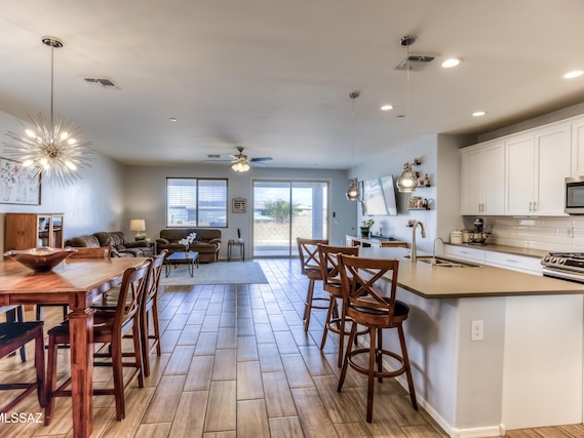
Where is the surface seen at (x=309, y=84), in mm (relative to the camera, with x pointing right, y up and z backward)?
(175, 1372, -3205)

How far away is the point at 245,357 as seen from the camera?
292cm

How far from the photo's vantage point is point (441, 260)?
10.4 feet

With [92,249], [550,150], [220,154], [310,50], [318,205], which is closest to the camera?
[310,50]

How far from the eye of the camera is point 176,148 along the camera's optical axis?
639 cm

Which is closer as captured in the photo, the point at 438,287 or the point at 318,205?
the point at 438,287

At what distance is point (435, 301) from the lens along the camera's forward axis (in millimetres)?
2121

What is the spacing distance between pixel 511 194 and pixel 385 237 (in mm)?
3018

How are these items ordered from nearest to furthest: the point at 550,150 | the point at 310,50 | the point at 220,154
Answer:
the point at 310,50, the point at 550,150, the point at 220,154

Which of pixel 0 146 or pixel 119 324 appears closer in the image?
pixel 119 324

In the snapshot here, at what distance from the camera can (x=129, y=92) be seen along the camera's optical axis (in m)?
3.36

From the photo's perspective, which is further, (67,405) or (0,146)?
(0,146)

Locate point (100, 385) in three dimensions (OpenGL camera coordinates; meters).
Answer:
(-1.53, -1.32, -2.44)

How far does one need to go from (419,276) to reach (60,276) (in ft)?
8.39

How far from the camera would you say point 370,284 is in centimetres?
217

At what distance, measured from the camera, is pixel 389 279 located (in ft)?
7.17

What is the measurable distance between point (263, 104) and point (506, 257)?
143 inches

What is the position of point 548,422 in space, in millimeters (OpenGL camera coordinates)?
(1639, -1300, -2065)

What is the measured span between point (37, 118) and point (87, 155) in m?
2.37

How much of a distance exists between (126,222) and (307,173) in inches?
213

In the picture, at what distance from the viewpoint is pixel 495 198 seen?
15.2ft

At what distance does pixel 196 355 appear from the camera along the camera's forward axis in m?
2.95

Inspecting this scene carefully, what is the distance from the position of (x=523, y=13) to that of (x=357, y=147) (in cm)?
423
